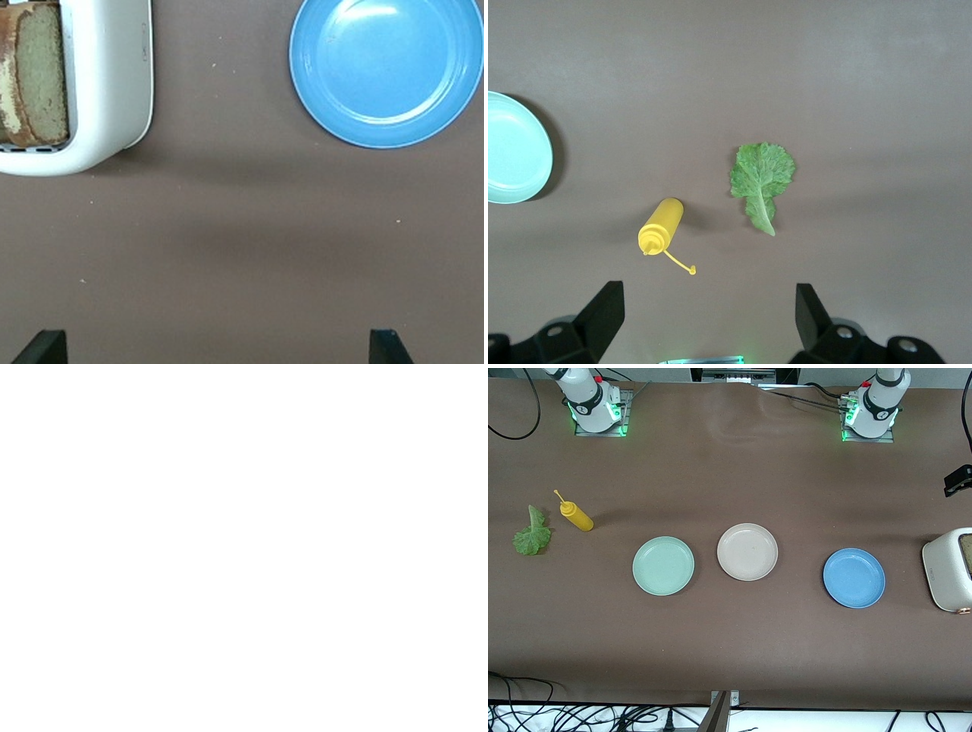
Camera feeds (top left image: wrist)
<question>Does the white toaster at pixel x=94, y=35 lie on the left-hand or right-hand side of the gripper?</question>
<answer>left</answer>
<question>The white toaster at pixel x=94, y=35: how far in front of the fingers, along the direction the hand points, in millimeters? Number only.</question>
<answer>253</answer>
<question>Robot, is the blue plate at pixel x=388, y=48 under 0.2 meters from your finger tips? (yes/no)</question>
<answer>no</answer>
